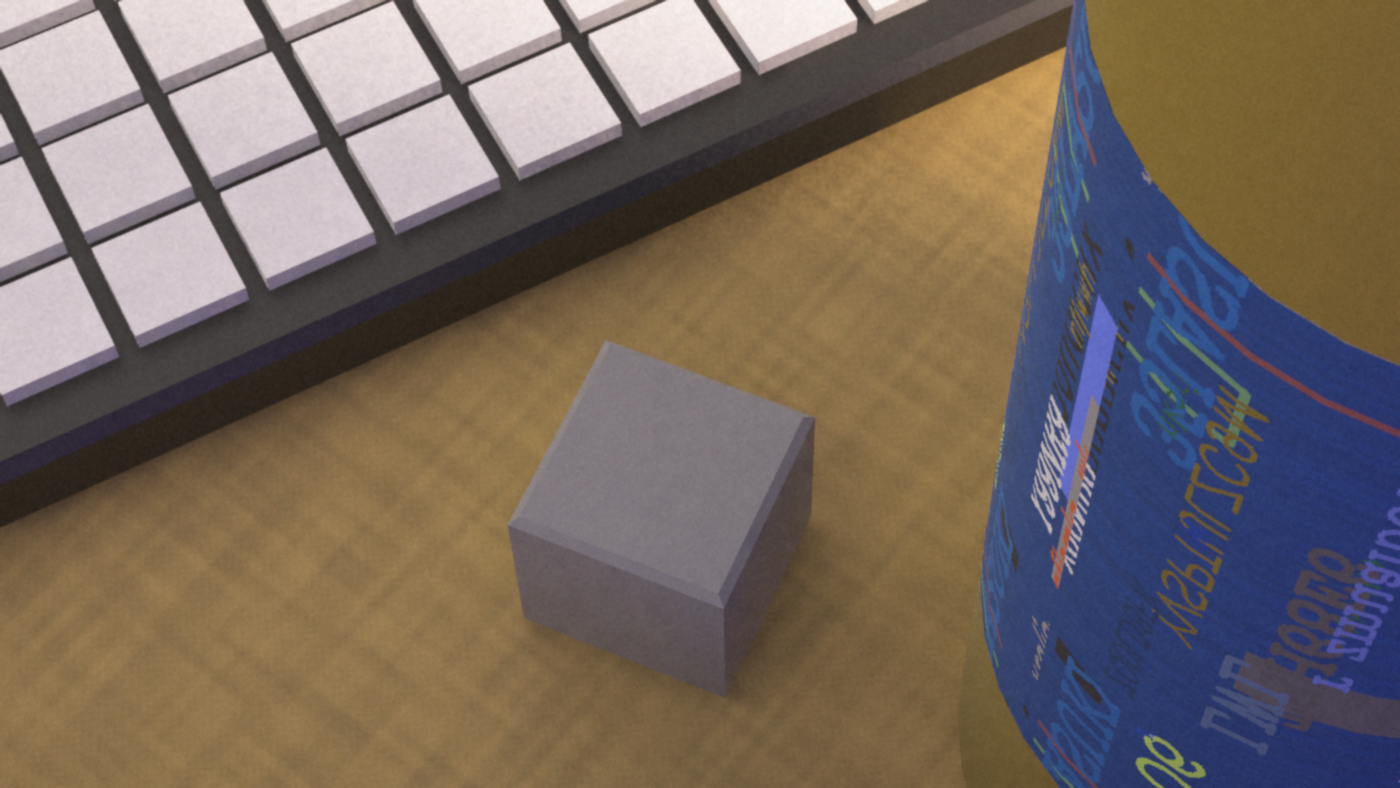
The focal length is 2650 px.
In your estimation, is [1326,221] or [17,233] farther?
[17,233]

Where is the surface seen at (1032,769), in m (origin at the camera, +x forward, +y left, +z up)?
(0.302, -0.038, -0.043)

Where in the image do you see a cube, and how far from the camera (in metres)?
[664, 517], 0.326 metres

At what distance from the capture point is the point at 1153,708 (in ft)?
0.86

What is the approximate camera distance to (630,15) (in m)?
0.38

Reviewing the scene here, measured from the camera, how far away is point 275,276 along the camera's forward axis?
1.180 ft

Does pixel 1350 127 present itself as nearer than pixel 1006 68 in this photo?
Yes

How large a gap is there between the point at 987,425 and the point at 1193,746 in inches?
4.22

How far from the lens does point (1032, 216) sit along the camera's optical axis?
15.05 inches

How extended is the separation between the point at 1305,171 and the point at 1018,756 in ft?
0.44

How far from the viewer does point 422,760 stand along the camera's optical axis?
34.2 cm

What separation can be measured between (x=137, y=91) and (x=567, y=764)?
0.378ft

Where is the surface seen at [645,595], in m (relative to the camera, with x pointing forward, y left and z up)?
(0.327, 0.007, -0.025)

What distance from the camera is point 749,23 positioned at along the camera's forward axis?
1.245 feet

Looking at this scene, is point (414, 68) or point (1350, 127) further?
point (414, 68)

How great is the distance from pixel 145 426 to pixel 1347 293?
204 mm

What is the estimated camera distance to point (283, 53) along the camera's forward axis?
38.2cm

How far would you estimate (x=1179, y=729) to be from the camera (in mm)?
262
